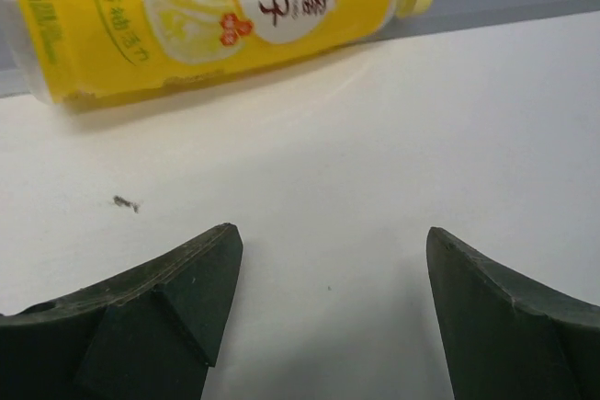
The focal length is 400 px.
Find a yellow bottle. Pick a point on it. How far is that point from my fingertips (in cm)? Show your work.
Where the fingertips would meet: pixel (331, 232), depth ≈ 14.9 cm
Yellow bottle: pixel (120, 28), depth ≈ 14.9 cm
Ahead = object depth - fingertip depth = 14.9 - 14.9 = 0.0 cm
Right of the fingertips ≈ -8.0 cm
Down from the fingertips ≈ -7.7 cm
Straight-line distance = sqrt(ahead^2 + right^2 + down^2) = sqrt(0.0^2 + (-8.0)^2 + (-7.7)^2) = 11.1 cm
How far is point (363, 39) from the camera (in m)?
0.25
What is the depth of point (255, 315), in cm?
15.4
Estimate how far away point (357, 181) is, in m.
0.19
